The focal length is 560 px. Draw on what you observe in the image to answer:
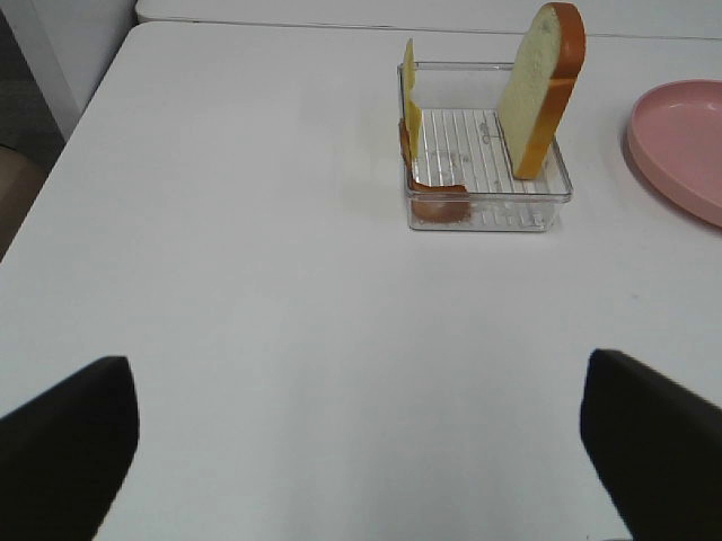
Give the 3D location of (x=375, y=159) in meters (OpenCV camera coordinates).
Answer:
(0.016, -0.084, 0.540)

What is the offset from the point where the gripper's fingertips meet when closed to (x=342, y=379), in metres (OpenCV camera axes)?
(-0.011, 0.061, 0.266)

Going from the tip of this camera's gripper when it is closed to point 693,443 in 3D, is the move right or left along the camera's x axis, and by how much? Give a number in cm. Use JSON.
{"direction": "right", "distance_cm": 5.1}

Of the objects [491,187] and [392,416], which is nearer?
[392,416]

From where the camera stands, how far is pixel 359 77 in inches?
24.81

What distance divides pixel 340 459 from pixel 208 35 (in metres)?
0.537

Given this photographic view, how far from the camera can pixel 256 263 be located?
0.453 m

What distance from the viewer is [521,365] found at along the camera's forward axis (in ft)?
1.308

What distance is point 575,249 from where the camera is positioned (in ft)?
1.548

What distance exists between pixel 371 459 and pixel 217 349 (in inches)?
5.26

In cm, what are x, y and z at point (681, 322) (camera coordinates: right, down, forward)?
(24.5, 5.9, 42.7)

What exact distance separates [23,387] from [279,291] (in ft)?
0.599

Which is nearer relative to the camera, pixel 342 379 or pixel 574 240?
pixel 342 379

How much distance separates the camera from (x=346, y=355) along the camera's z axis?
400 mm

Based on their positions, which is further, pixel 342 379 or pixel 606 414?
pixel 342 379

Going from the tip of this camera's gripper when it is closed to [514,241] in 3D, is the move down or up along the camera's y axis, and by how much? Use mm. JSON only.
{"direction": "up", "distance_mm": 35}

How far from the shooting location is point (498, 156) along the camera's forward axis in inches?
21.54

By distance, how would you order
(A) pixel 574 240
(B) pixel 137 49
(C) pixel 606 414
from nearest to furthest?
(C) pixel 606 414 → (A) pixel 574 240 → (B) pixel 137 49

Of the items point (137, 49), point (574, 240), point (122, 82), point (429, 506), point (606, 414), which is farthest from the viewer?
point (137, 49)

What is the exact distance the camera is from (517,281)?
1.473 ft

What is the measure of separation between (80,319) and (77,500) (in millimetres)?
352

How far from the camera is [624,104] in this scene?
0.608 metres

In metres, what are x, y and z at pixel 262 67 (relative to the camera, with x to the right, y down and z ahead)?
(-0.110, -0.204, 0.636)

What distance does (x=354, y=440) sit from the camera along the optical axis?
14.16 inches

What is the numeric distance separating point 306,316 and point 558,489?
203mm

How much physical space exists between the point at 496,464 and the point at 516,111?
32.1 centimetres

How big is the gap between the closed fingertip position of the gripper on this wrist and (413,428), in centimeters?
26.3
